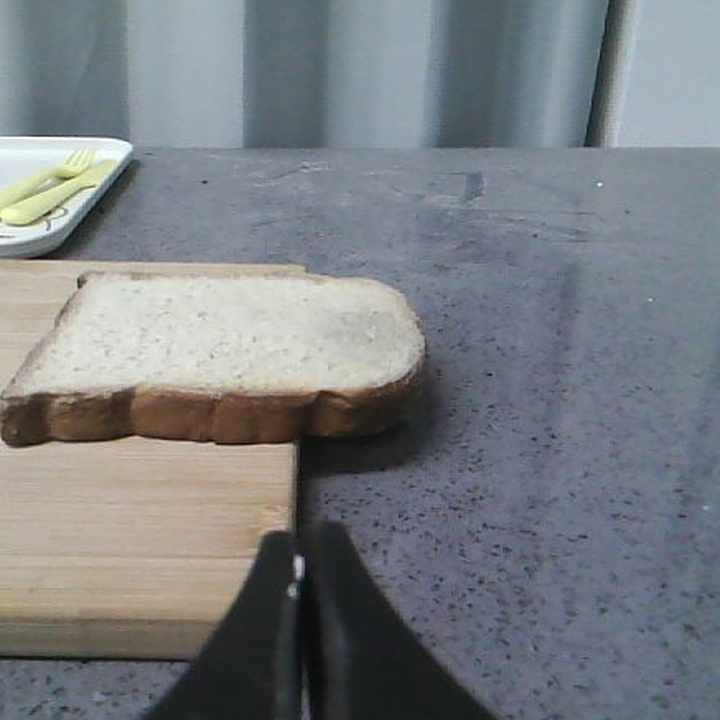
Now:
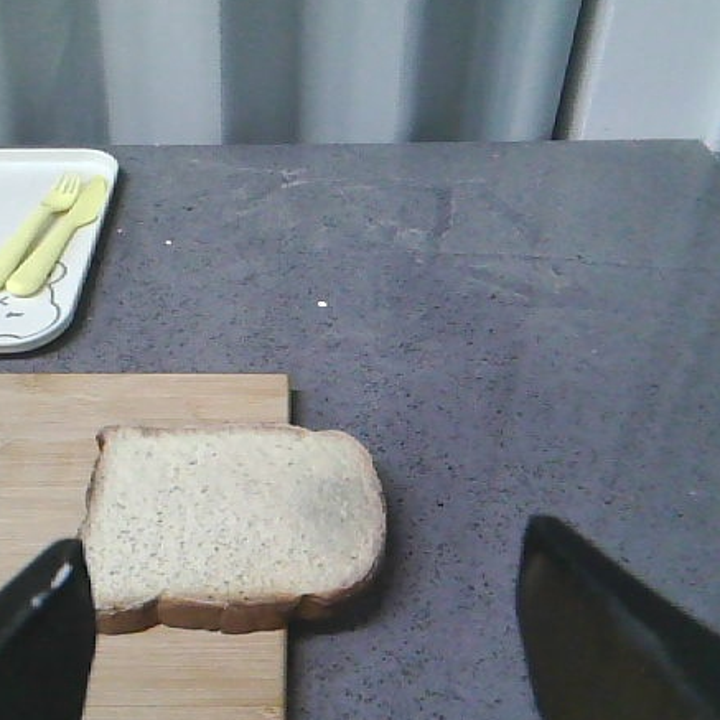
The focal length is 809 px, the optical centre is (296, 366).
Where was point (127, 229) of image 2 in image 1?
[137, 193]
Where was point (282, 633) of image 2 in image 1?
[292, 446]
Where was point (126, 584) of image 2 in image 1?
[93, 377]
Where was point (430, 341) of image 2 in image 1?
[467, 263]
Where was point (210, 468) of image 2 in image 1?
[209, 301]
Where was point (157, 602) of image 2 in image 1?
[131, 395]
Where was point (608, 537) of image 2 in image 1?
[704, 401]
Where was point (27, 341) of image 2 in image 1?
[12, 244]
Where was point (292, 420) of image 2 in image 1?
hidden
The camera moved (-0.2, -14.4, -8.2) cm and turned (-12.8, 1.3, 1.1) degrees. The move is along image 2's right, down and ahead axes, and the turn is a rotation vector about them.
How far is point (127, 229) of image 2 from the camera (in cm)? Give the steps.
Same point in image 1: (137, 193)
Lens distortion: small
With the camera's turn undone = (137, 193) rotated by (12.8, -1.3, -1.1) degrees = (99, -7)
Shift in y = -7 - 229 = -236 px
Pixels from centre = -7 - 366 = -373 px
Depth = (focal length * move down - pixels from centre * move ahead) / shift = (809 * (-14.4) - (-373) * (-8.2)) / (-236) = (-11649.6 - 3058.6) / (-236) = -14708.2 / (-236) = 62.3 cm
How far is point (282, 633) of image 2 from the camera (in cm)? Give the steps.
Same point in image 1: (292, 446)
Lens distortion: small
With the camera's turn undone = (292, 446) rotated by (12.8, -1.3, -1.1) degrees = (273, 265)
Shift in y = 265 - 633 = -368 px
Pixels from centre = 265 - 366 = -101 px
Depth = (focal length * move down - pixels from centre * move ahead) / shift = (809 * (-14.4) - (-101) * (-8.2)) / (-368) = (-11649.6 - 828.2) / (-368) = -12477.8 / (-368) = 33.9 cm
